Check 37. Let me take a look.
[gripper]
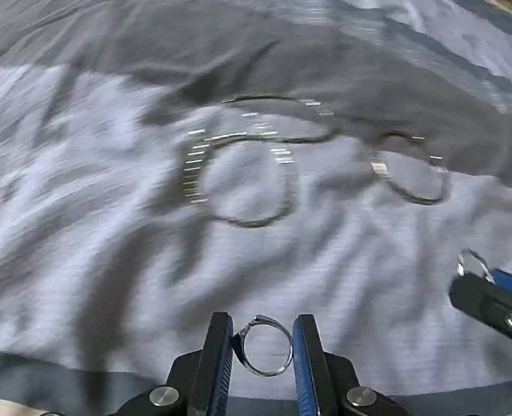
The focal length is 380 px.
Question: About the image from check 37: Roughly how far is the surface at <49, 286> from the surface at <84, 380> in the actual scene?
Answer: around 1.8 inches

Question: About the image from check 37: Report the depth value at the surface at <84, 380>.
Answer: around 5.2 inches

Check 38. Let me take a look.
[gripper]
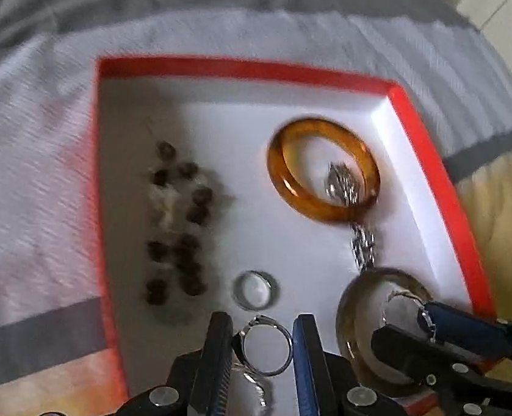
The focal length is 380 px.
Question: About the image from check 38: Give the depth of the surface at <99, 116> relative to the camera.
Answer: around 7.6 inches

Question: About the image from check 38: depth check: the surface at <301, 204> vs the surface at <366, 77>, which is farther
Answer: the surface at <366, 77>

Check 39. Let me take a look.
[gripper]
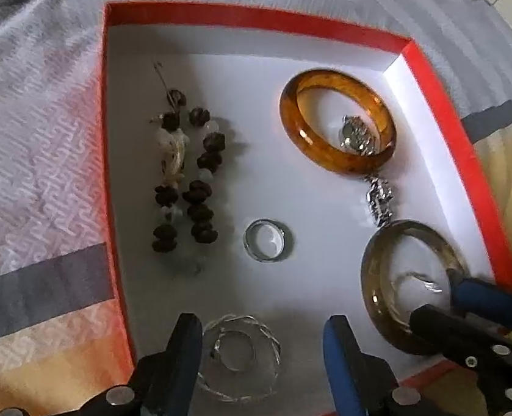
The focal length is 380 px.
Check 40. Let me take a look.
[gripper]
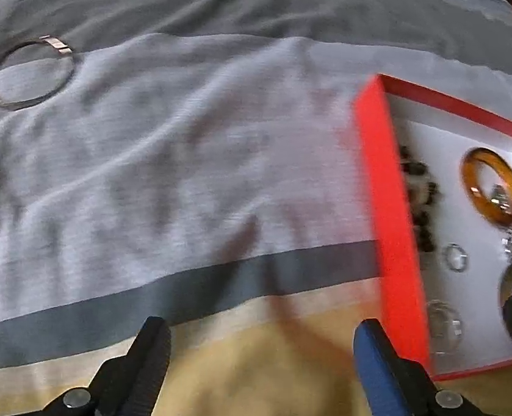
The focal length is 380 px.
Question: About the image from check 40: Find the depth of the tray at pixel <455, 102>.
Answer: around 10.6 inches

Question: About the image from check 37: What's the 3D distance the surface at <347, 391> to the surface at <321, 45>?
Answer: around 12.5 inches

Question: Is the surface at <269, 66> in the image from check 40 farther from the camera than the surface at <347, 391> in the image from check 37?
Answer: yep

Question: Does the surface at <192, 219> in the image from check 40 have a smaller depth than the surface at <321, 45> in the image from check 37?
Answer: yep

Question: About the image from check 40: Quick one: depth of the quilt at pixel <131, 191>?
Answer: around 7.7 inches

